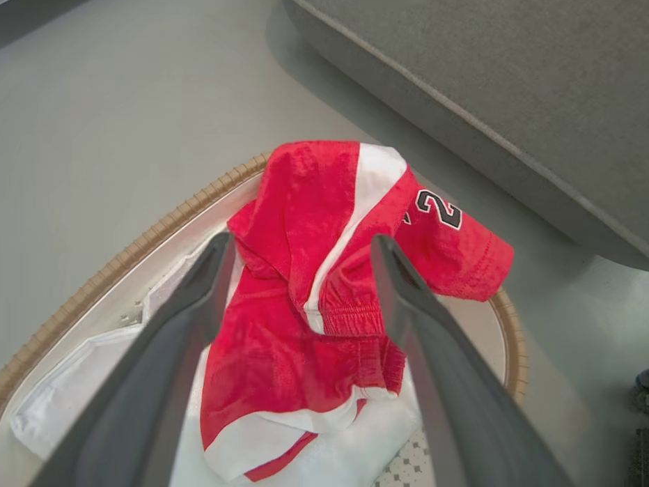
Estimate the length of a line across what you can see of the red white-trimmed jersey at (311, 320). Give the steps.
Actual span ≈ 23.7 cm
Edge pixels: (208, 461), (416, 179)
Apparent span = √((416 − 208)² + (461 − 179)²) = 350 px
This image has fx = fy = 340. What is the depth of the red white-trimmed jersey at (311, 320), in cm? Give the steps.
Depth = focal length × actual span ÷ apparent span = 340 × 23.7 ÷ 350 = 23.0 cm
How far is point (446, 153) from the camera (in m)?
0.438
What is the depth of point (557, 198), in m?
0.321
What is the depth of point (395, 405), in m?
0.260
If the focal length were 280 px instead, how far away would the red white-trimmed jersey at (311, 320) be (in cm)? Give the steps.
Depth = focal length × actual span ÷ apparent span = 280 × 23.7 ÷ 350 = 19.0 cm
